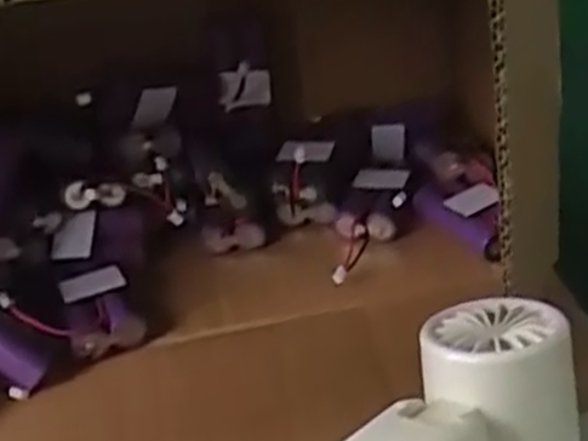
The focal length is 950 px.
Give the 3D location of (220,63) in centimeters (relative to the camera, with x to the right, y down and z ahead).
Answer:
(-4.0, -8.6, 52.8)

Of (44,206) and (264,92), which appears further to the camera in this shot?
(264,92)

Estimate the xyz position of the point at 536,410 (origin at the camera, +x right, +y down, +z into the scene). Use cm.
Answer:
(8.5, 6.7, 32.7)

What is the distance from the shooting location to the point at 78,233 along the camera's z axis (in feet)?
1.663

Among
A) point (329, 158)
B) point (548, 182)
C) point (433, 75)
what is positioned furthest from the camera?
point (433, 75)

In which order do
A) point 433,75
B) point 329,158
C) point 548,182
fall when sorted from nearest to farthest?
point 548,182, point 329,158, point 433,75

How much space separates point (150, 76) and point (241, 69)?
0.054 metres

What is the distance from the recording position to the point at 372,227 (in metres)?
0.509

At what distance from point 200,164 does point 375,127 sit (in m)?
0.114

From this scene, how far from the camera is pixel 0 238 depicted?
481 millimetres

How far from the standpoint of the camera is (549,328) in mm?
333

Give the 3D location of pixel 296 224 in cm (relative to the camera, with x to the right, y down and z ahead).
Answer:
(0.2, 0.2, 54.1)

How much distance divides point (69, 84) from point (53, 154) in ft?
0.124

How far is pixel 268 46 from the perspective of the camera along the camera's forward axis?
0.530 meters

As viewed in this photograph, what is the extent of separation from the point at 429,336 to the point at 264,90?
25.8 centimetres

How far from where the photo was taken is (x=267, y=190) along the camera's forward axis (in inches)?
20.81

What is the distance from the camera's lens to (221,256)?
53.0cm

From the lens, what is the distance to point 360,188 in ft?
1.768

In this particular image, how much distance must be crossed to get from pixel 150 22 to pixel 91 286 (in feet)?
0.433

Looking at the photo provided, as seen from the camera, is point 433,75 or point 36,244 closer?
point 36,244

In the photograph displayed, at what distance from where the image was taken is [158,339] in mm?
468

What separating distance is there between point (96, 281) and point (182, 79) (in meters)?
0.121

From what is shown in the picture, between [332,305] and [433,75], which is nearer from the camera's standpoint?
[332,305]
